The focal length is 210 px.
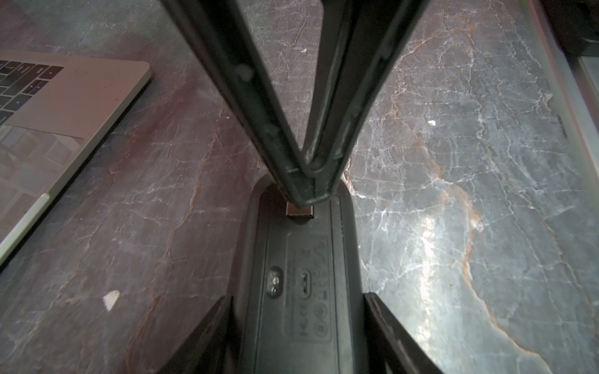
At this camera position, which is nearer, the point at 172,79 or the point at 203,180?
the point at 203,180

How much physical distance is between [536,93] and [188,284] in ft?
0.818

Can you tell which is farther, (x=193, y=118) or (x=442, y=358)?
(x=193, y=118)

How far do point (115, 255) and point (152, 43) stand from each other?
212 millimetres

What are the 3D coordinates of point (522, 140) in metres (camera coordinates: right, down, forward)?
(0.139, -0.026, 0.130)

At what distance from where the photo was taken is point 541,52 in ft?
0.535

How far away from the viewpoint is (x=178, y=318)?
0.103m

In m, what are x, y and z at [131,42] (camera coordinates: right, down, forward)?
(-0.180, -0.145, 0.227)

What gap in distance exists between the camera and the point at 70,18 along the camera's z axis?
0.268 metres

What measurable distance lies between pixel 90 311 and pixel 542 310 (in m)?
0.214

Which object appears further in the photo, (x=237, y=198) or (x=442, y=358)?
(x=237, y=198)

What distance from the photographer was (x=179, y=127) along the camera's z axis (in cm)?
16.3

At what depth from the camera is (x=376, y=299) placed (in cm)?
8.3

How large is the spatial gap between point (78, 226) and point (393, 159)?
7.93 inches

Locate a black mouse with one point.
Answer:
(305, 253)

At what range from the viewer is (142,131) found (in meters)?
0.164

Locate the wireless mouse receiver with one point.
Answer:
[300, 211]

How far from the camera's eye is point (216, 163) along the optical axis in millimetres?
143

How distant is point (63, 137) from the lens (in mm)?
158
